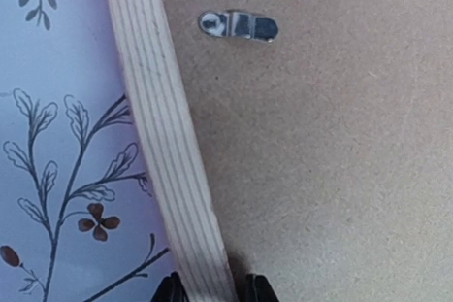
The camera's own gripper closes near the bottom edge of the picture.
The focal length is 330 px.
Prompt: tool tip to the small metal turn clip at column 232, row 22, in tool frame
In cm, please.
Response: Right 0.5 centimeters, up 7.2 centimeters, forward 4.1 centimeters

